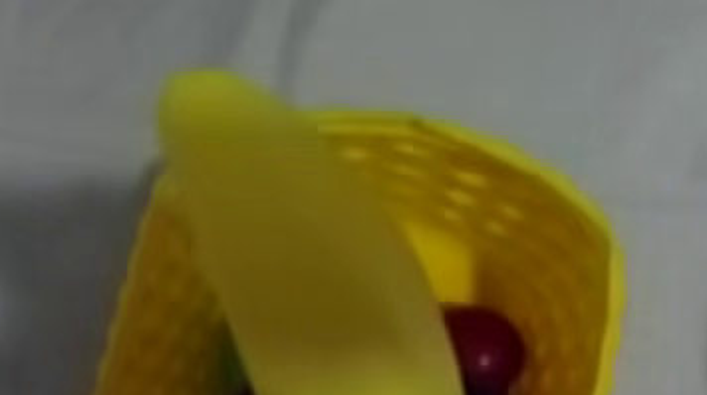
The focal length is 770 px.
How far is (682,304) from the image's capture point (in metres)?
0.402

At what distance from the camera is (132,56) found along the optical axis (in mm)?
457

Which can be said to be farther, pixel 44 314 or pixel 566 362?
pixel 44 314

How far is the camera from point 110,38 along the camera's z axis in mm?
462

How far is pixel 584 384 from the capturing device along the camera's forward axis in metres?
0.298

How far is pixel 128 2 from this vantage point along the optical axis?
18.43 inches

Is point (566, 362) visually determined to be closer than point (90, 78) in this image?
Yes

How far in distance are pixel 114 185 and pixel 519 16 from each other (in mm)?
261

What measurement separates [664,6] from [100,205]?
367 mm

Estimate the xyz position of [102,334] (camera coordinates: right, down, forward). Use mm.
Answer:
(-142, 78, 415)

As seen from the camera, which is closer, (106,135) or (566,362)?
(566,362)

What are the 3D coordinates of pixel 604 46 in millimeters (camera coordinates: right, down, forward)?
(151, -90, 440)

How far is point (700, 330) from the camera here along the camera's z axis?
0.397 meters

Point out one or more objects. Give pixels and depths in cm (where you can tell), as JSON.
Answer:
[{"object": "small red fruit", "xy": [485, 344], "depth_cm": 35.9}, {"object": "banana", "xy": [308, 332]}, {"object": "basket", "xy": [547, 270], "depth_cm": 34.5}]

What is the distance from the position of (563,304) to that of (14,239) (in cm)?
31.5

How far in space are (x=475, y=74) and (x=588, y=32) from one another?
78 millimetres

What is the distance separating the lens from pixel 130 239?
0.428m

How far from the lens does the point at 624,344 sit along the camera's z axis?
0.399 meters
